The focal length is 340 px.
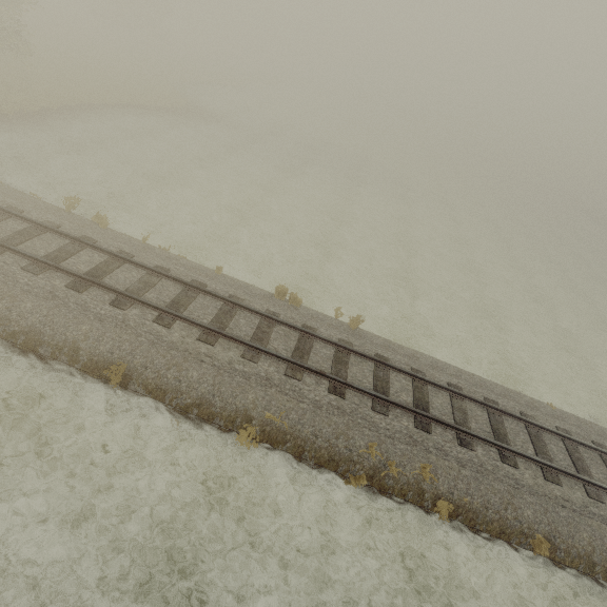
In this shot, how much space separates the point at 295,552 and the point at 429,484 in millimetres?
3897

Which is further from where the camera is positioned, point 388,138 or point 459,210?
point 388,138

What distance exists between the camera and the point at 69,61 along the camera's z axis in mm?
29295

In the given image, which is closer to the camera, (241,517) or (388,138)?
(241,517)

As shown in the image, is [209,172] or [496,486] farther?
[209,172]

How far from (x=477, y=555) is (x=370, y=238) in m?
17.9

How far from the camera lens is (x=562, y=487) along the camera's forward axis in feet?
33.7

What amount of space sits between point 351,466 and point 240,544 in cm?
319

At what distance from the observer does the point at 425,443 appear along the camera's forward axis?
10.0 m

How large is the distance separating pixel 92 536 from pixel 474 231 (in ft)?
111

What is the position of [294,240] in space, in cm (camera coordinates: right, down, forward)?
(-51, -370, 1953)

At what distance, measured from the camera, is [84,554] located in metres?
6.99

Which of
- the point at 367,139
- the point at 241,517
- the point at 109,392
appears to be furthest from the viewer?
the point at 367,139

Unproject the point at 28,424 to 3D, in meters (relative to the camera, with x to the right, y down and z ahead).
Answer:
(-6.62, 2.89, 8.39)

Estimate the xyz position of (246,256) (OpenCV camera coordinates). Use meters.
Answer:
(-2.84, -2.37, 16.73)

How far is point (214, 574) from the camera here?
7372 mm

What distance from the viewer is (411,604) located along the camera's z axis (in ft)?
26.4

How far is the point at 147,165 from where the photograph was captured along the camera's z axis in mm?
20209

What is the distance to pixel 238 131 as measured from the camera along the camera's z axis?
3131 centimetres

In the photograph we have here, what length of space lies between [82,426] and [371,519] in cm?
781

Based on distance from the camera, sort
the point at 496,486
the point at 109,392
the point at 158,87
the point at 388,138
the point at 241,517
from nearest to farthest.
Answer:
the point at 241,517 → the point at 109,392 → the point at 496,486 → the point at 158,87 → the point at 388,138
